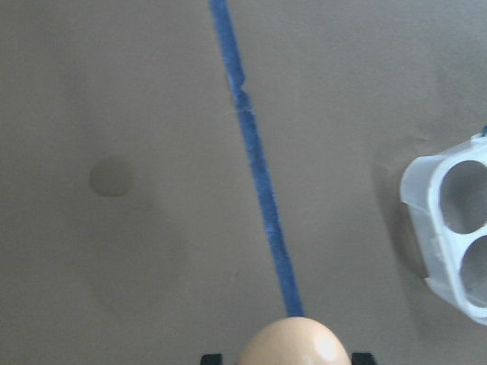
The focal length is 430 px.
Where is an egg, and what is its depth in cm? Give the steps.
Pixel: (292, 344)
Opposite edges: (249, 340), (339, 340)
Size in the image = 339 - 249 = 90 px
True size ≈ 3.5 cm
Distance = focal length · true size / size in the image = 430 · 3.5 / 90 = 16.7 cm
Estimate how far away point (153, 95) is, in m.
0.238
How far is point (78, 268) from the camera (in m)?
0.227
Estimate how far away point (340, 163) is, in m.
0.270
